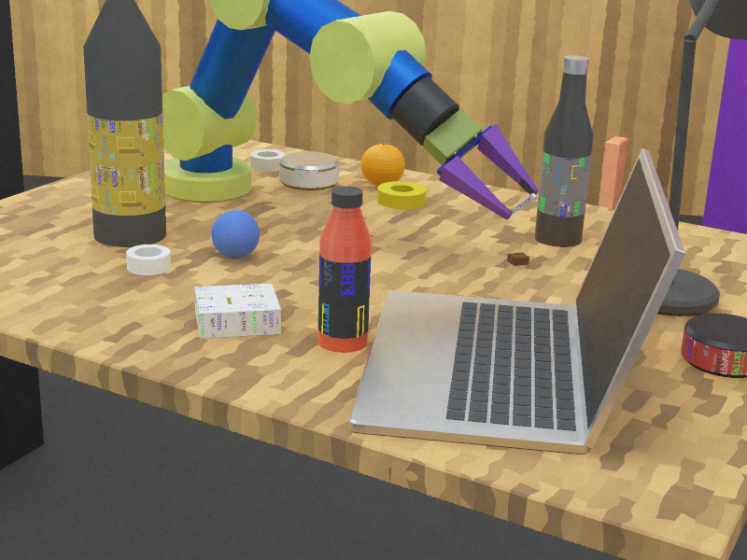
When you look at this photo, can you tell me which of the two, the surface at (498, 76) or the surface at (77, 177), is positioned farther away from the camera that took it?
the surface at (498, 76)
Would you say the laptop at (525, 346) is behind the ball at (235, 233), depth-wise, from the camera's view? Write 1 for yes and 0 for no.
0
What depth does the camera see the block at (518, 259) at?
roughly 138 cm
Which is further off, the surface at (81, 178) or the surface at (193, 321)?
the surface at (81, 178)
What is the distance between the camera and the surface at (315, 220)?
roughly 151 cm
